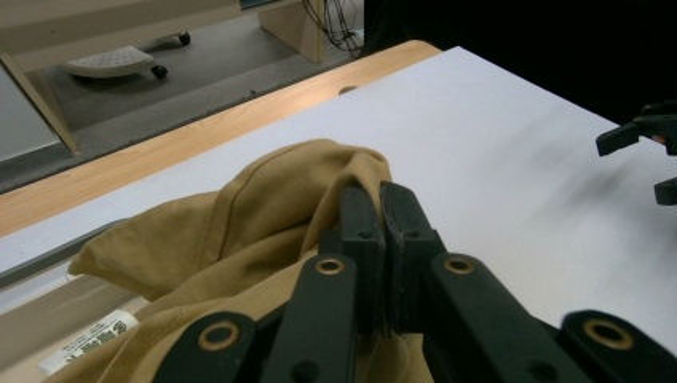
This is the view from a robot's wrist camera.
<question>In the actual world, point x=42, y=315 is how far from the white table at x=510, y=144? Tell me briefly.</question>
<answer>Roughly 54.4 cm in a straight line.</answer>
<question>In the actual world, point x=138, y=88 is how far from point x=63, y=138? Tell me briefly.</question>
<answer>Roughly 46.5 cm in a straight line.</answer>
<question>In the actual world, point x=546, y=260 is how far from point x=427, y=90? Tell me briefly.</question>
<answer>Roughly 32.5 cm in a straight line.</answer>
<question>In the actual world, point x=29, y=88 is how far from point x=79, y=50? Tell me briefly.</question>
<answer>Roughly 20.2 cm in a straight line.</answer>
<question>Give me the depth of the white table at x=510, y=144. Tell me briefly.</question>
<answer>Around 48.3 cm.</answer>
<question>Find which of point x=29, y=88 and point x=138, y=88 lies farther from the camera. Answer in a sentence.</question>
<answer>It would be point x=138, y=88.</answer>
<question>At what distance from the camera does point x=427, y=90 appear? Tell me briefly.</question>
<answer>Estimated at 56.7 cm.</answer>
